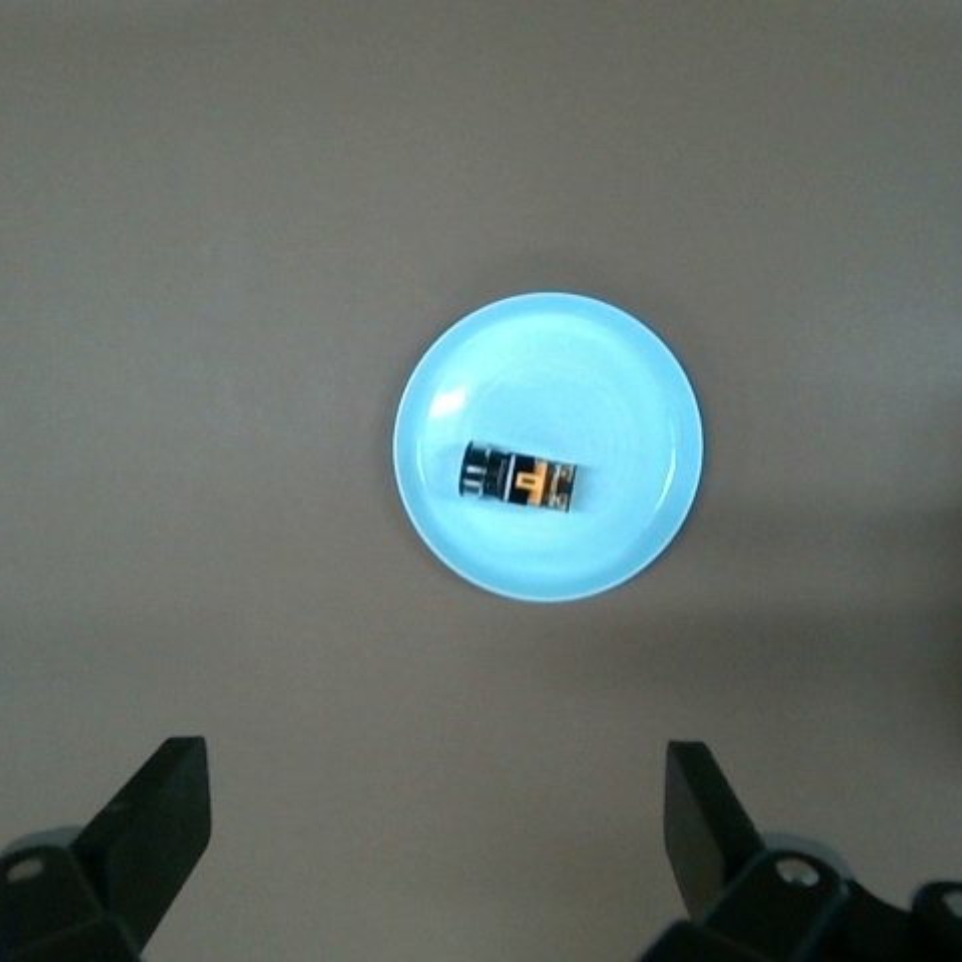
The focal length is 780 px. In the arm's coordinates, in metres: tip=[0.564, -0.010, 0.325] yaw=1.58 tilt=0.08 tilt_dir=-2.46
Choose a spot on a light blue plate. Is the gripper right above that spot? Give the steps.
Light blue plate: at (544, 375)
Spot straight below the gripper: (497, 579)
Offset right in the picture ≈ 0.031 m
Offset up in the picture ≈ 0.124 m
Picture right, in the arm's axes = (cos(yaw), sin(yaw)) = (cos(1.58), sin(1.58)) = (-0.009, 1.000)
Picture up, in the arm's axes = (-sin(yaw), cos(yaw)) = (-1.000, -0.009)
Move = offset right × picture right + offset up × picture up = 0.031 × (-0.009, 1.000) + 0.124 × (-1.000, -0.009) = (-0.124, 0.030) m
Target = tip + move = (0.564, -0.010) + (-0.124, 0.030) = (0.440, 0.020) m
Distance to move = √((-0.124)² + 0.030²) = 0.128 m
Lined up (within 0.02 m)? 0.128 ≥ 0.02, so no
